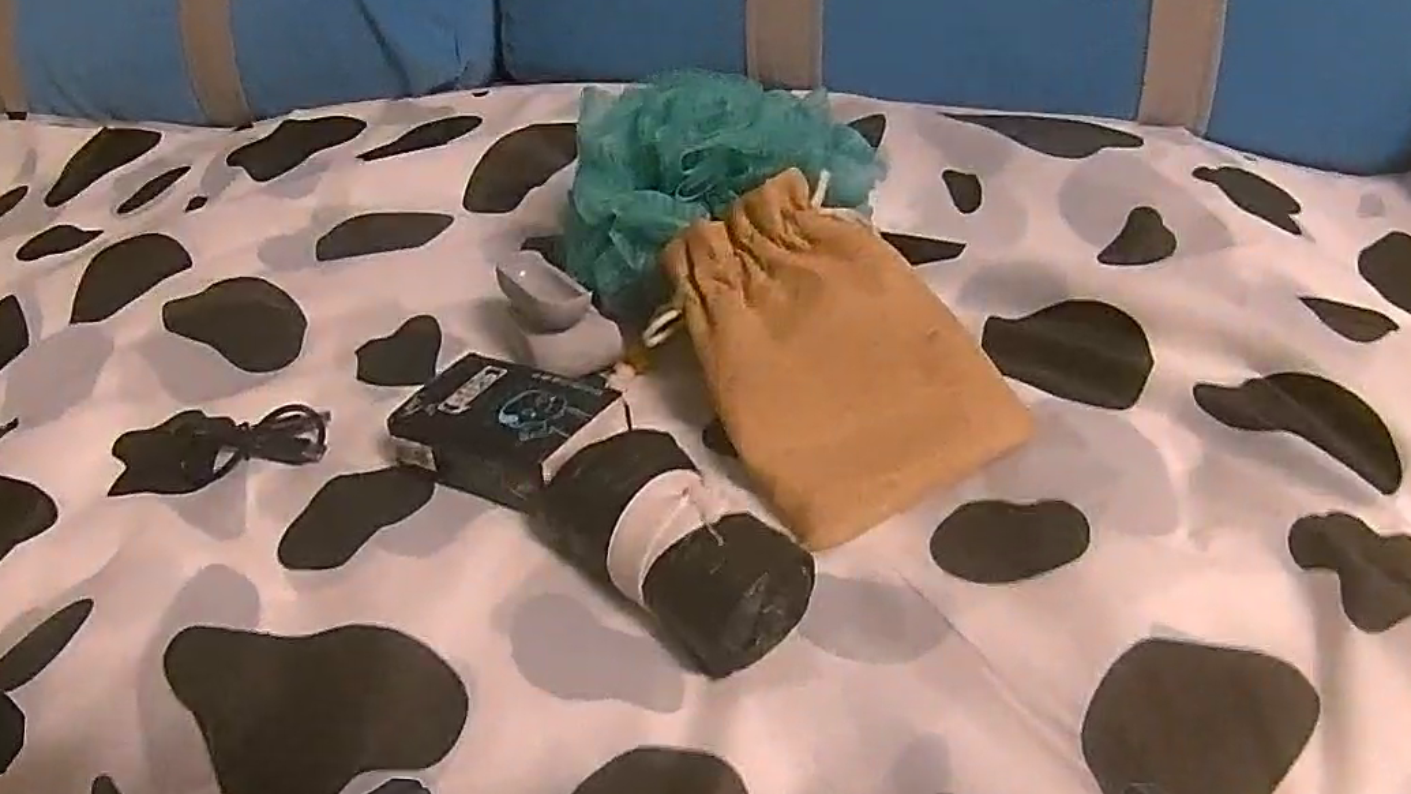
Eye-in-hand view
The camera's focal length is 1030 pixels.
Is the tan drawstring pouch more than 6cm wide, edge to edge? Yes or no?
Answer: Yes.
